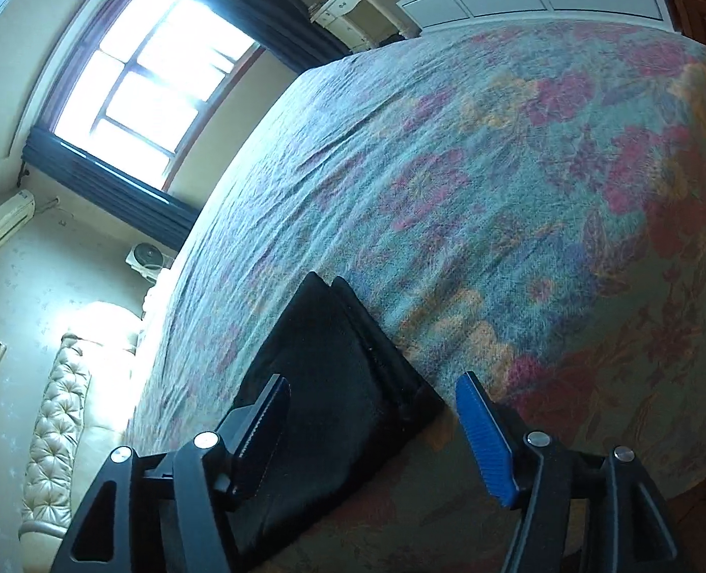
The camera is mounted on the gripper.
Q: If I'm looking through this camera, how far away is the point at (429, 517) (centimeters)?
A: 12.0 cm
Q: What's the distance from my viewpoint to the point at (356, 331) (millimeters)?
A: 209 mm
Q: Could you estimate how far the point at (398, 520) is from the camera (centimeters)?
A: 13.0 cm
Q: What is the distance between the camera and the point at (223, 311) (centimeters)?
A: 42.4 cm
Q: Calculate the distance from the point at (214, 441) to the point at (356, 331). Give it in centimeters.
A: 14.5 cm
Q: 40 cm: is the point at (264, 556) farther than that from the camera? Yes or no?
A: No
